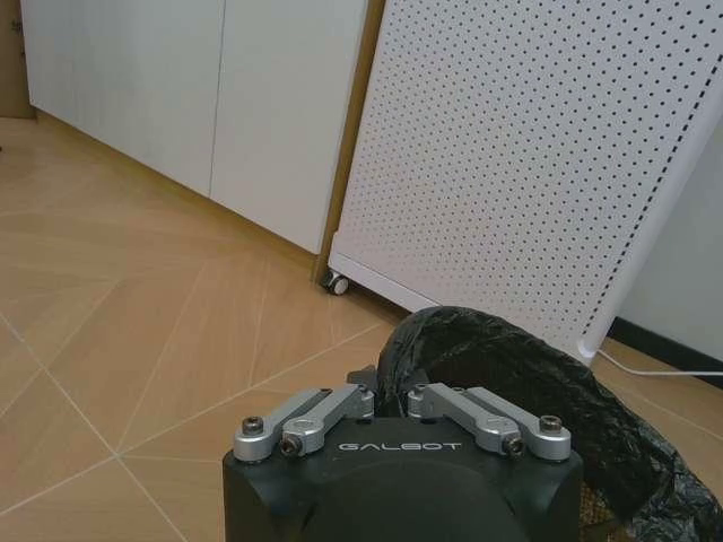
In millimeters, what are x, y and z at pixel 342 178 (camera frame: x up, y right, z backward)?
(204, -41, -917)

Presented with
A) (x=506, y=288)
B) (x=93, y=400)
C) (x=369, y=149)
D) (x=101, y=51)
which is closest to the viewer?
(x=93, y=400)

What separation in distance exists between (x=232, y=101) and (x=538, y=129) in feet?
2.317

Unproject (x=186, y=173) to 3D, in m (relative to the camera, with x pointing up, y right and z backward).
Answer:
(0.287, -0.480, -1.212)

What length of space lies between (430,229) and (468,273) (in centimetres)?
10.6

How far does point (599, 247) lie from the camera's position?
0.656 m

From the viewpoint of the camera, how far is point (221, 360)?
2.289 ft

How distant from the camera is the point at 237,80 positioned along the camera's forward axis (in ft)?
3.329

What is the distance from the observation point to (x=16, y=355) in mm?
610

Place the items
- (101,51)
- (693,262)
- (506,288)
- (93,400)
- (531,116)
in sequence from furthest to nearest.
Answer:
(101,51)
(693,262)
(506,288)
(531,116)
(93,400)

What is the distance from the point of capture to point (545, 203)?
0.689 meters

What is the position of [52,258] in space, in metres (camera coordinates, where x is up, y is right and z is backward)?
(0.040, -0.610, -0.869)

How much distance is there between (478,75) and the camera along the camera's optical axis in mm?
707

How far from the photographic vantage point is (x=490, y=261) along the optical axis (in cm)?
76.4

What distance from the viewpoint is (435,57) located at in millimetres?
743

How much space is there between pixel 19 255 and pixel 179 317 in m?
0.364

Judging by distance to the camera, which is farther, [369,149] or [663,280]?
[663,280]

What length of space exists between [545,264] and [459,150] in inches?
9.33

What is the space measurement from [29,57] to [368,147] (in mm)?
1544

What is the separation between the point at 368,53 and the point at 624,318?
0.853 m

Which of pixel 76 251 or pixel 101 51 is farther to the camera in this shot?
pixel 101 51

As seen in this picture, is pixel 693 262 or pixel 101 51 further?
pixel 101 51

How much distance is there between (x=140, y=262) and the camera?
932 millimetres
